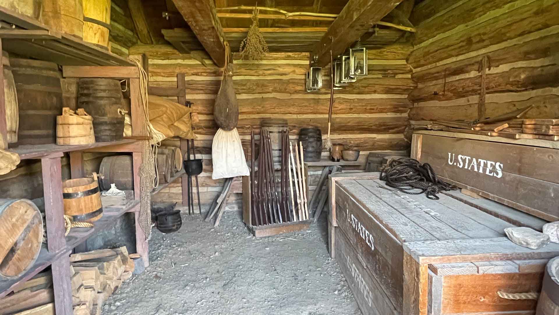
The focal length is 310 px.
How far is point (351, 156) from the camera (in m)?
4.535
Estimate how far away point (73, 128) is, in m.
2.162
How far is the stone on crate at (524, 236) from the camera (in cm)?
139.5
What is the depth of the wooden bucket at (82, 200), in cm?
227.1
